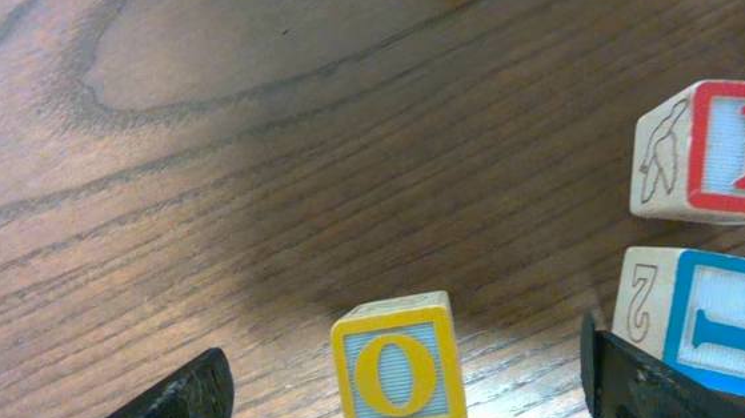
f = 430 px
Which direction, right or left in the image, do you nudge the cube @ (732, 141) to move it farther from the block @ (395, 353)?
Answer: right
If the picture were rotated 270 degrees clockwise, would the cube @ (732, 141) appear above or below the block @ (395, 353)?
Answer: above
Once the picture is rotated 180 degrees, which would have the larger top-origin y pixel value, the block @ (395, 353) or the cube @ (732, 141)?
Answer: the cube
